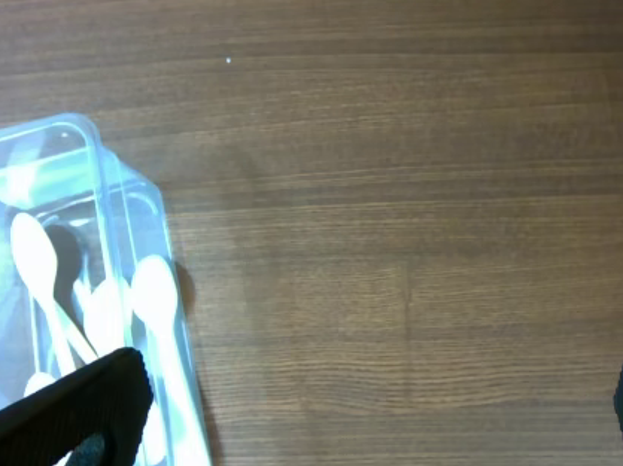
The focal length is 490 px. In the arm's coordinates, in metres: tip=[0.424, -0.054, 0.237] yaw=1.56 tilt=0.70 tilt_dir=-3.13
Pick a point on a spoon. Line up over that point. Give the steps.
Spoon: pixel (152, 283)
Where the gripper would land: (390, 345)
Error right in the image ≈ -0.168 m
Error up in the image ≈ 0.040 m
Image right, in the arm's axes = (cos(yaw), sin(yaw)) = (cos(1.56), sin(1.56)) = (0.011, 1.000)
Image up, in the arm's axes = (-sin(yaw), cos(yaw)) = (-1.000, 0.011)
Move = error right · image right + error up · image up = -0.168 · (0.011, 1.000) + 0.040 · (-1.000, 0.011) = (-0.042, -0.168) m
Target = tip + move = (0.424, -0.054) + (-0.042, -0.168) = (0.382, -0.222) m
Length of the move = √((-0.042)² + (-0.168)²) = 0.173 m
Lined up already (within 0.02 m)? 0.173 ≥ 0.02, so no
